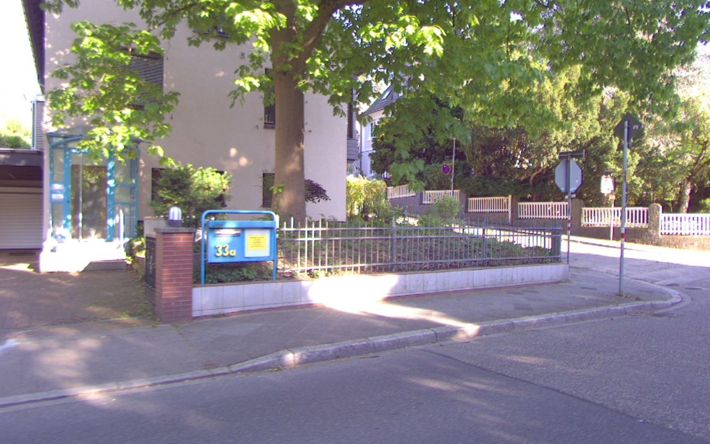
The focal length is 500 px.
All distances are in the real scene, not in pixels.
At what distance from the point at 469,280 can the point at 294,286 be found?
3.74 m

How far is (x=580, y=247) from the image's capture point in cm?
1813

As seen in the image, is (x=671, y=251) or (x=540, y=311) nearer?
(x=540, y=311)

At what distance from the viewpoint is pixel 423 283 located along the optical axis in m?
9.12

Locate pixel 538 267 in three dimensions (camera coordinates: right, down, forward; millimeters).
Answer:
(3821, 906, 10817)

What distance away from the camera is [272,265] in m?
7.68

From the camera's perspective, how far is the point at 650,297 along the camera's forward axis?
944 centimetres

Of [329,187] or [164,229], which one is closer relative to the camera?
[164,229]

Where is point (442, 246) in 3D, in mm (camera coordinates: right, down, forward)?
(1846, 490, 10909)

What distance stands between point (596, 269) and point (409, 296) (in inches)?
287

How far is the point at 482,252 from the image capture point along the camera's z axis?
10215mm

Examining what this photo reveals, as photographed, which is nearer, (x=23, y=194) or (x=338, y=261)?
(x=338, y=261)

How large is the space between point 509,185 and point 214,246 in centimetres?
2204

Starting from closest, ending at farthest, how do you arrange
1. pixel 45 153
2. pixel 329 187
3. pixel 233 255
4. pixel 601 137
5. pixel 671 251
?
pixel 233 255, pixel 45 153, pixel 329 187, pixel 671 251, pixel 601 137

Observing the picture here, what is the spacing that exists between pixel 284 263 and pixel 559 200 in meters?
21.2

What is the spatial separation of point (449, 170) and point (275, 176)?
21425 mm

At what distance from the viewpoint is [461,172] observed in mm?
29714

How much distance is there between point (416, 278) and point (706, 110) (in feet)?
61.4

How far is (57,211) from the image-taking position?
11997 millimetres

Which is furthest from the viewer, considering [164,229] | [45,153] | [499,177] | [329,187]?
[499,177]

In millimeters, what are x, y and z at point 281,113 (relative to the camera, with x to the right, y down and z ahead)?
(-1470, -2069, 9870)

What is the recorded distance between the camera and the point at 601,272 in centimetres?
1294

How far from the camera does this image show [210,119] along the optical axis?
1495 centimetres
